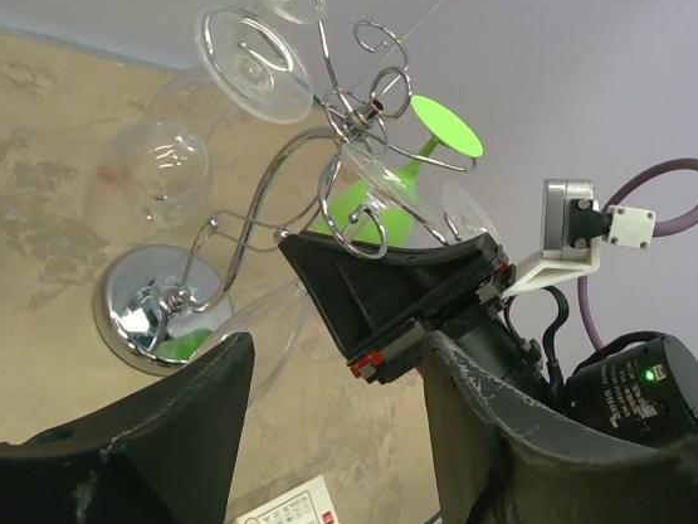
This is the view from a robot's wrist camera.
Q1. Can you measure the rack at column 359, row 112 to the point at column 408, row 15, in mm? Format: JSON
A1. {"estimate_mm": 627}

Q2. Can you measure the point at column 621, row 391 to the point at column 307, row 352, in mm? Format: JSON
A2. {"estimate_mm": 461}

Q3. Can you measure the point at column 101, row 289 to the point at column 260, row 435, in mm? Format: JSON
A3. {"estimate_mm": 226}

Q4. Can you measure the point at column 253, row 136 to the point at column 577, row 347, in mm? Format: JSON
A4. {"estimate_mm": 592}

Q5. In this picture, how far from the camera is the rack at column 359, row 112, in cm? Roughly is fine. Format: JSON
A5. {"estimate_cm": 33}

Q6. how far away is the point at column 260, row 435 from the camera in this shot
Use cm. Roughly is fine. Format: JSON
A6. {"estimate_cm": 54}

